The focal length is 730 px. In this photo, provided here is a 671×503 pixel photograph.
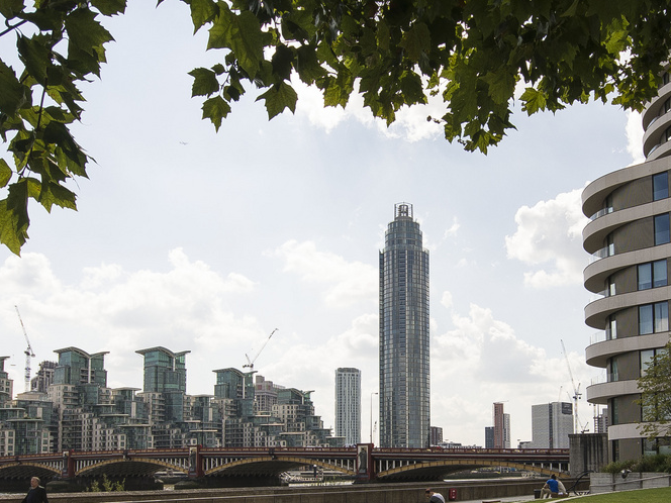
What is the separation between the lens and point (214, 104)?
5.65 meters

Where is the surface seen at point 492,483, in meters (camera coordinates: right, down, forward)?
(9.75, 14.36, 42.36)

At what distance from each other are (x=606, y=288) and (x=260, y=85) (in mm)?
63613

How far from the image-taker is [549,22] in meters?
4.80

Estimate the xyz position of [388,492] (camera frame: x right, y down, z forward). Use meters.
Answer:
(2.87, 12.85, 37.03)

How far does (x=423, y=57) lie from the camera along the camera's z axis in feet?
17.6

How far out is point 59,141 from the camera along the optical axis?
14.6 ft

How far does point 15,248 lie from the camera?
4.38 meters

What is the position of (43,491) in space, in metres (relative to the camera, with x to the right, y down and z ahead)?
(-8.13, 6.92, 21.11)

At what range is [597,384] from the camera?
60.9 metres

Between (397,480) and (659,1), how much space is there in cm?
6949

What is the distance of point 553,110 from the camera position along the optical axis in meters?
7.99

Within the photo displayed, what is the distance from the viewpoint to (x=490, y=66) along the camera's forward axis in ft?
16.5

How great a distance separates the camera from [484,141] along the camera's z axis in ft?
23.8
